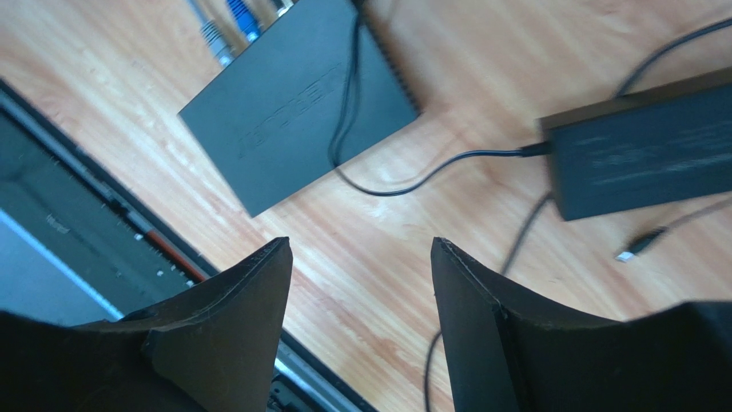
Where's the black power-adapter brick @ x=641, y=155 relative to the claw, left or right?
That's right.
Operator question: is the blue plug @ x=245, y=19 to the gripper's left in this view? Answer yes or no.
Yes
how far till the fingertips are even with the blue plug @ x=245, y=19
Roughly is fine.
18 centimeters ahead.
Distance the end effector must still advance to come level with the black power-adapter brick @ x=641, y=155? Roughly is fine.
Roughly 6 centimeters.
